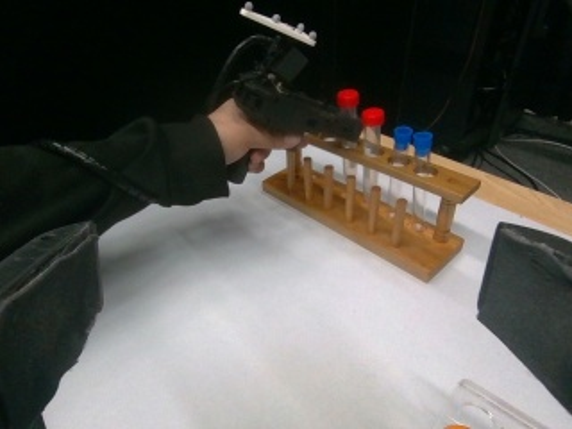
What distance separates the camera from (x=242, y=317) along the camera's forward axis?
14.16 inches

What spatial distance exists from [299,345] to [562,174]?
1745mm

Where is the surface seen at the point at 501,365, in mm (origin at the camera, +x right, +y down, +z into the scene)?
(167, 118, 319)

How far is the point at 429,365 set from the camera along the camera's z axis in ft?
1.045

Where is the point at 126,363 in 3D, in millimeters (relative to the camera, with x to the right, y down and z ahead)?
(-138, 128, 321)

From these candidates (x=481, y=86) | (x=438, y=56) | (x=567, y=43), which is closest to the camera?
(x=438, y=56)

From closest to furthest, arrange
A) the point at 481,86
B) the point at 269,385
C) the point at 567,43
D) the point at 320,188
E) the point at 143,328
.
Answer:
1. the point at 269,385
2. the point at 143,328
3. the point at 320,188
4. the point at 481,86
5. the point at 567,43

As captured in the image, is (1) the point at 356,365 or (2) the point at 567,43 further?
(2) the point at 567,43

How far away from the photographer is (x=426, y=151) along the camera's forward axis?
375 millimetres

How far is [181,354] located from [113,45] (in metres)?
0.679

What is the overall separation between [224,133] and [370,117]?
0.477 ft

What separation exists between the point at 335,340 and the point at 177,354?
13.6cm

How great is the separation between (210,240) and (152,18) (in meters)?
0.606

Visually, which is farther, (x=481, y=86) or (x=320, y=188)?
(x=481, y=86)

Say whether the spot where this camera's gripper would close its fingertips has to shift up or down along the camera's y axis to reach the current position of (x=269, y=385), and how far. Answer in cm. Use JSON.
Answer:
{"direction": "down", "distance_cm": 12.8}

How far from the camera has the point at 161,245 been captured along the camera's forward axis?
0.442 m

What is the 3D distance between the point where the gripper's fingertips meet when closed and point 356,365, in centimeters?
24.4

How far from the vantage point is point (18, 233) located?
271 mm

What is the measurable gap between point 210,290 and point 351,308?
138mm

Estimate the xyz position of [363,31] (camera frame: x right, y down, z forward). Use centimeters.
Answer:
(30.2, -72.1, 155.9)

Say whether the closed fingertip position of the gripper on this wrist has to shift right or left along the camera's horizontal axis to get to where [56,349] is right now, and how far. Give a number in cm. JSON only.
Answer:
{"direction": "left", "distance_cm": 4.1}

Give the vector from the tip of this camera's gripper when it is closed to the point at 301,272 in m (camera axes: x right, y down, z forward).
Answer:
(0.016, 0.053, 0.292)

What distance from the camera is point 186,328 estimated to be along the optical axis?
35.1 cm

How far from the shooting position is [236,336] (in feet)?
1.122

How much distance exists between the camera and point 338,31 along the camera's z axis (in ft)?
5.218

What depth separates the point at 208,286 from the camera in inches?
15.35
